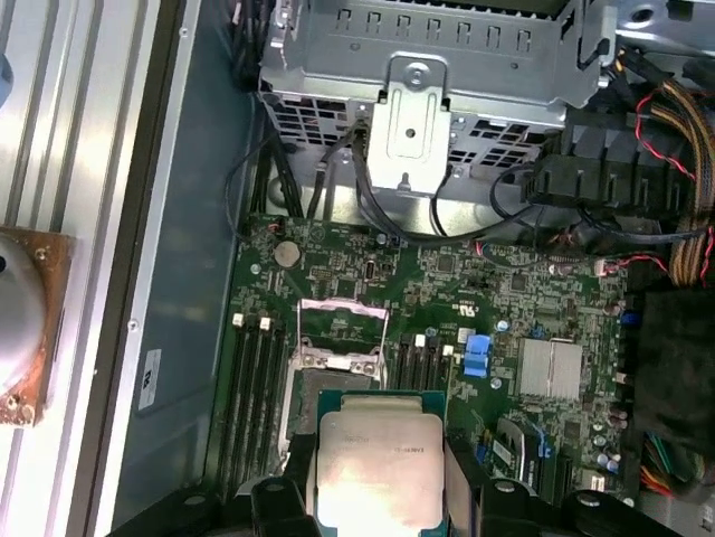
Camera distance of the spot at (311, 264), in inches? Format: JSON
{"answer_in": 13.6}
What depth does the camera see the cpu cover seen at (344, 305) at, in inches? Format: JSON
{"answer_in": 13.5}
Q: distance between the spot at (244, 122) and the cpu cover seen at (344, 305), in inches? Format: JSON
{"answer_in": 6.2}
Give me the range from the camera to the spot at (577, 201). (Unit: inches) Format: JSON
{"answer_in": 11.1}
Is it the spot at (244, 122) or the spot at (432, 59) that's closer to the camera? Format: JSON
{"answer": "spot at (432, 59)"}
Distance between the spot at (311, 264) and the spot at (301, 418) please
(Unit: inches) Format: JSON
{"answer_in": 4.6}
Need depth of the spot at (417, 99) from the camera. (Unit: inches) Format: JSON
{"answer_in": 10.7}
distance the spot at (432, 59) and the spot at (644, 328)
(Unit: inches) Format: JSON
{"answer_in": 9.2}
